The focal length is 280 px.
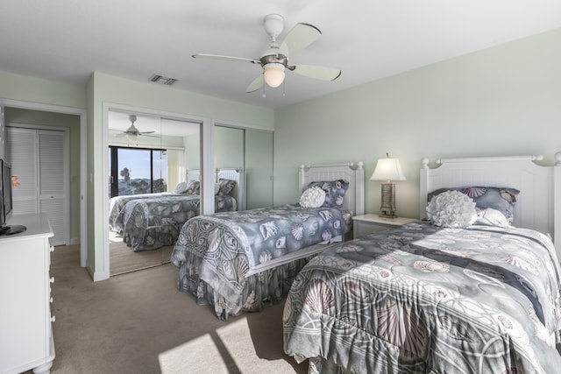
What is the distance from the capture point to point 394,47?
2.69m

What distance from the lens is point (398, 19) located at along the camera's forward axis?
2.21m

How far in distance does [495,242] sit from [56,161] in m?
6.02

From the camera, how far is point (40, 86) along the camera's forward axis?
3449mm

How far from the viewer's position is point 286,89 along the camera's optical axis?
13.1 ft

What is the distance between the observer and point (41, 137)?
15.0ft

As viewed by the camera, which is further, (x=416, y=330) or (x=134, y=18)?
(x=134, y=18)

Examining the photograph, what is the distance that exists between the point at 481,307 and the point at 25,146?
5966 millimetres

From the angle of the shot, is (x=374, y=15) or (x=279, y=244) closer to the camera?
(x=374, y=15)

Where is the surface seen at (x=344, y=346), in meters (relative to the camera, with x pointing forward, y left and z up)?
(1.38, -0.32, -0.79)

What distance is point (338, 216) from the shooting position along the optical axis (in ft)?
11.1

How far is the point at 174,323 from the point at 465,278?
216 cm

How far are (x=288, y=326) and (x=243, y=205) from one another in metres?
3.29

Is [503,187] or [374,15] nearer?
[374,15]

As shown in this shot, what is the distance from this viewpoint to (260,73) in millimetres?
3332

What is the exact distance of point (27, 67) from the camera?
10.1 ft

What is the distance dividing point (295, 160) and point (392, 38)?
99.4 inches

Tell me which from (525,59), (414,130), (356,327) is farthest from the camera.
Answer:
(414,130)

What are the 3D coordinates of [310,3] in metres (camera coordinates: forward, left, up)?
(1.98, -0.21, 1.30)

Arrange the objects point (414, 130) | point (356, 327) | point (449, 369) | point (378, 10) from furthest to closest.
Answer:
point (414, 130) → point (378, 10) → point (356, 327) → point (449, 369)

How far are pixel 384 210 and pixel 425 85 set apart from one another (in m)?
1.50

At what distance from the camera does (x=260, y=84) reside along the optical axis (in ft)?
8.37

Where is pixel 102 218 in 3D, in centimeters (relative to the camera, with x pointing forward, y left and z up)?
(333, 212, -38)
